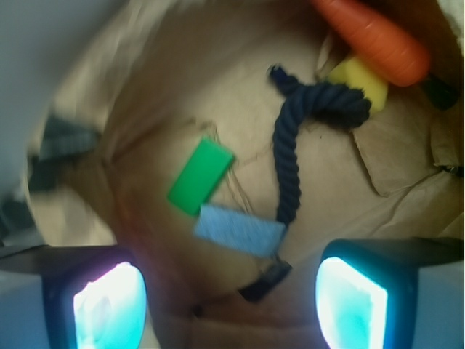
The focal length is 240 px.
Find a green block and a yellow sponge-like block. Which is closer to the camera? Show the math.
Green block: pixel (200, 177), depth ≈ 19.0 cm
Yellow sponge-like block: pixel (360, 78), depth ≈ 15.9 cm
Compare the depths: 15.9 < 19.0
Closer: yellow sponge-like block
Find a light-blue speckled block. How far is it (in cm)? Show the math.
Pixel: (240, 229)
Opposite edges: (197, 220), (279, 242)
Size in the image = √((279 - 197)² + (242 - 220)²) = 85 px
Actual size ≈ 6.6 cm
Distance from the camera = focal length × actual size / size in the image = 240 × 6.6 / 85 = 18.6 cm
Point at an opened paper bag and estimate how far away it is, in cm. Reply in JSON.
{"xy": [145, 87], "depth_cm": 17.7}
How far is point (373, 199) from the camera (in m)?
0.195
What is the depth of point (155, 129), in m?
0.203
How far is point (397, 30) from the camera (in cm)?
13.1
